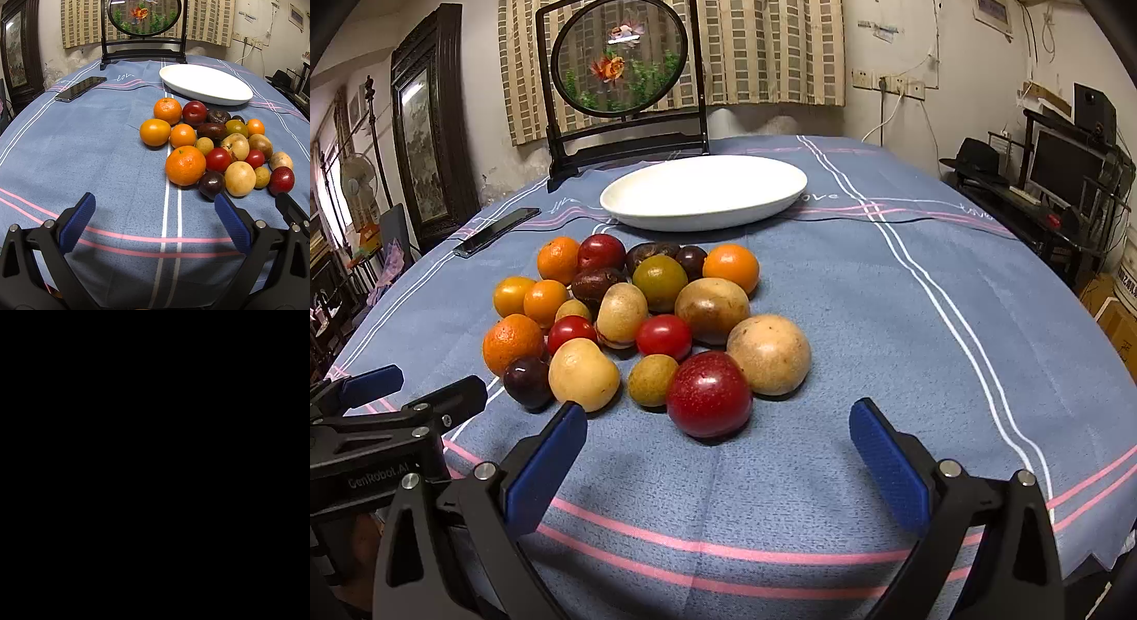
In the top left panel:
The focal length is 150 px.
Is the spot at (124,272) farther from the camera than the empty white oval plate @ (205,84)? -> No.
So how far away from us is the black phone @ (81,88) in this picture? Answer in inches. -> 13.2 inches.
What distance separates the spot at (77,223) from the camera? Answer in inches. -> 3.0 inches.
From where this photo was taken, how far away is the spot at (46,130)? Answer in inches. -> 8.7 inches.
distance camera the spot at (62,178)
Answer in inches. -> 6.1 inches.
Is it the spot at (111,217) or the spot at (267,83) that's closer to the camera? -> The spot at (111,217).
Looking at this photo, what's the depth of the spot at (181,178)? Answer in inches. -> 5.6 inches.
